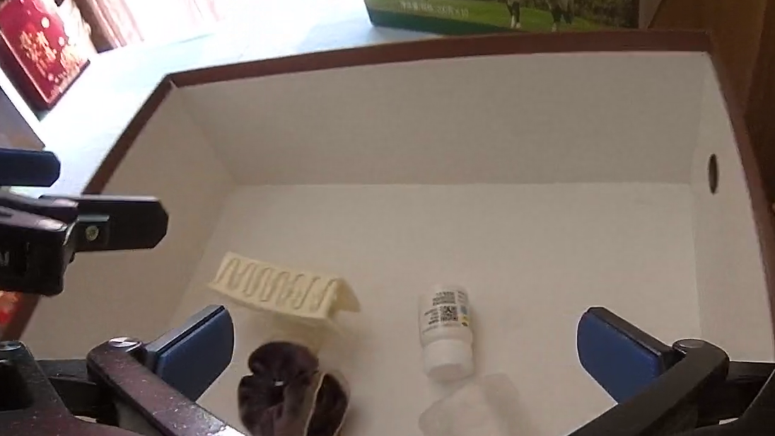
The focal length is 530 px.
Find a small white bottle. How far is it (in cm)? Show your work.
Pixel: (445, 328)
Edge pixels: (440, 290), (452, 382)
Apparent span = sqrt((452 - 440)^2 + (382 - 290)^2) = 93 px
True span ≈ 5.0 cm
Distance from the camera = focal length * true span / apparent span = 530 * 5.0 / 93 = 28.5 cm
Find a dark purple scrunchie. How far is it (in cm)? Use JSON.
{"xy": [294, 398], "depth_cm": 24.7}
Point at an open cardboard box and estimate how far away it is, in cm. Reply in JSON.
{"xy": [549, 118], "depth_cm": 29.6}
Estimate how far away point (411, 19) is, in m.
0.505
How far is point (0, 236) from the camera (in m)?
0.112
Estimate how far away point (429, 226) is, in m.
0.347
